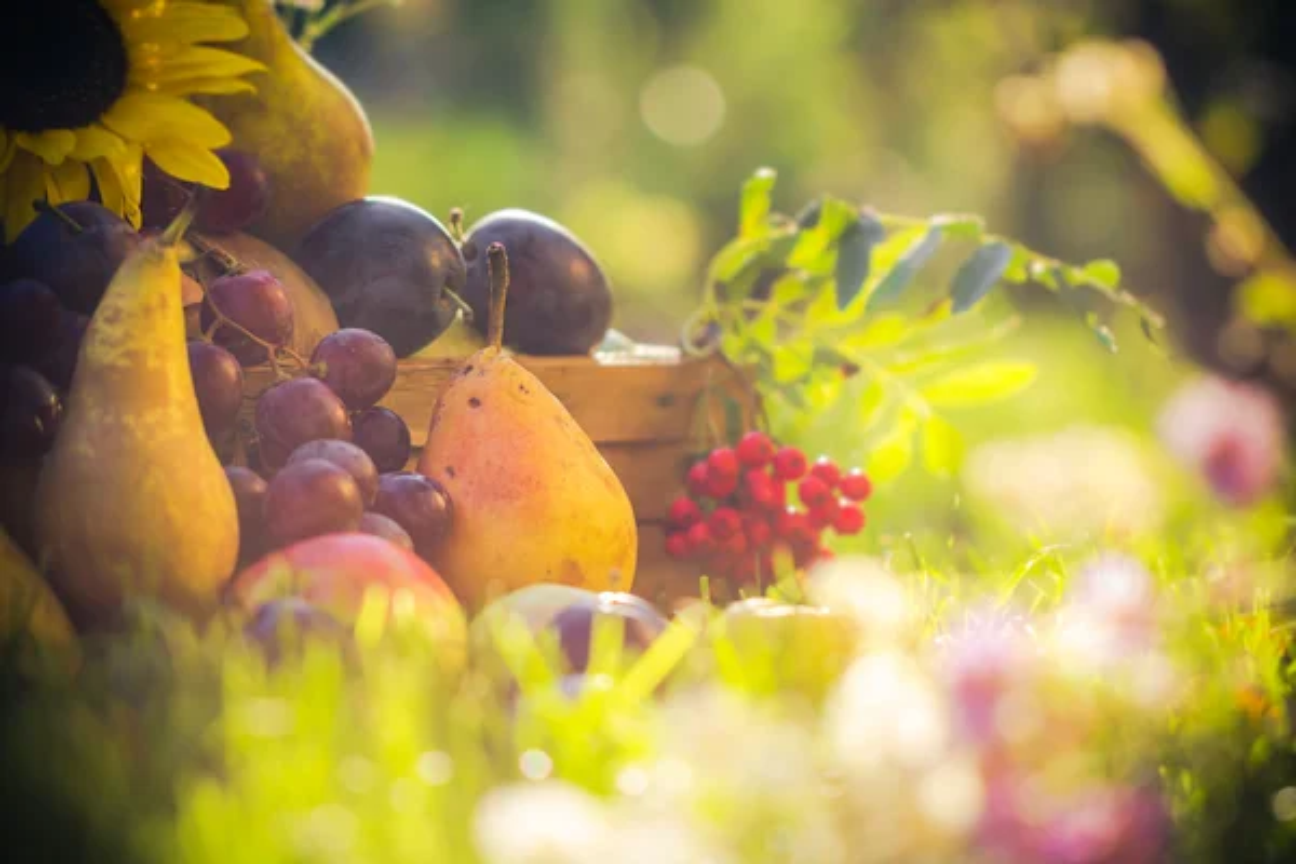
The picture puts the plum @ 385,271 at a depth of 806 mm.
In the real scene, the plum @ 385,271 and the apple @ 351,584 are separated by 199 mm, point to point.
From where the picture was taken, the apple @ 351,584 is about 638 mm away.
